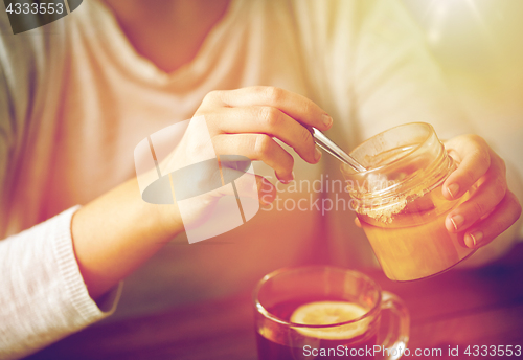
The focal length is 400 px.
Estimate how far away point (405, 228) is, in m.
0.252
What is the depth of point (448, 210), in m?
0.258
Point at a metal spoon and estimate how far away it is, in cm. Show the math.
Position in the image: (336, 151)
Endpoints: (313, 133), (365, 171)
Span in pixels = √((365 - 313)² + (171 - 133)²) = 64 px
Physical span ≈ 4.3 cm
Depth = focal length · physical span / span in pixels = 400 · 4.3 / 64 = 26.9 cm
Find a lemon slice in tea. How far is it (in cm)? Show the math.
Position in the image: (331, 318)
Endpoints: (291, 317), (368, 321)
Span in pixels = √((368 - 291)² + (321 - 317)²) = 77 px
Physical span ≈ 5.4 cm
Depth = focal length · physical span / span in pixels = 400 · 5.4 / 77 = 28.1 cm
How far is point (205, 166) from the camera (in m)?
0.267
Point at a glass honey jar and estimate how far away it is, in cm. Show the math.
Position in the image: (407, 202)
Endpoints: (390, 129), (424, 277)
Span in pixels = √((424 - 390)² + (277 - 129)²) = 152 px
Physical span ≈ 9.8 cm
Depth = focal length · physical span / span in pixels = 400 · 9.8 / 152 = 25.8 cm
